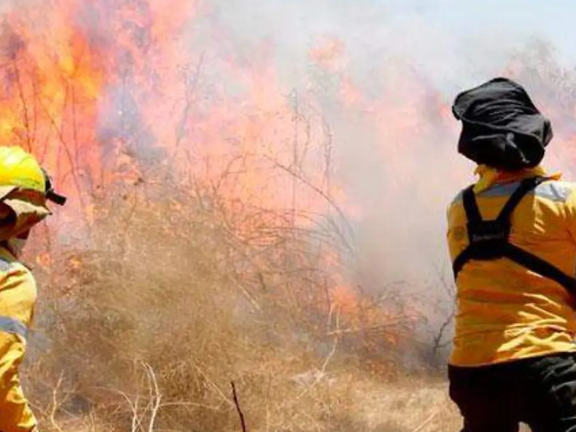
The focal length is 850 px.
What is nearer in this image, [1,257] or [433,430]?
[1,257]

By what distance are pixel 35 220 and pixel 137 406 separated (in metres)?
2.50

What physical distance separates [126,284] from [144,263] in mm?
213

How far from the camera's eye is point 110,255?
644cm

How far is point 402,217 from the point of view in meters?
8.15

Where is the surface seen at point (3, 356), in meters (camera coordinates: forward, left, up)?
(2.67, 0.90, -0.44)

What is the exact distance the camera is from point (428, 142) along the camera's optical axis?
8668mm

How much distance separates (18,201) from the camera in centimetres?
292

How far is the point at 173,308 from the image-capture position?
19.7 ft

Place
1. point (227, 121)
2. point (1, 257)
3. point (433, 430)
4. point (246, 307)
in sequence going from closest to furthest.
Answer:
point (1, 257) → point (433, 430) → point (246, 307) → point (227, 121)

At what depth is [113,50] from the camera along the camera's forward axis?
412 inches

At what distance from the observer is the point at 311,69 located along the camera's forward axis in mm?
9883

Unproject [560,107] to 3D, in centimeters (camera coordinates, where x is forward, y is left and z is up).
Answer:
(855, -275, 109)

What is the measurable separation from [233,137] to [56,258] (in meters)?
3.16

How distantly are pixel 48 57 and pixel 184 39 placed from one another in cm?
171

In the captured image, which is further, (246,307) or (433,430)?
(246,307)

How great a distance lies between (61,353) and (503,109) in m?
4.22

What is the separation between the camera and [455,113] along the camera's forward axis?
3173 mm

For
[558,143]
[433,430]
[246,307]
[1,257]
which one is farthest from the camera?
[558,143]

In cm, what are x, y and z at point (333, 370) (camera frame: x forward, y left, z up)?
(651, -35, -119)

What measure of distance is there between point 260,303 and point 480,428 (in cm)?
369

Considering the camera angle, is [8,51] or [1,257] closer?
[1,257]

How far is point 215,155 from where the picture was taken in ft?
30.7
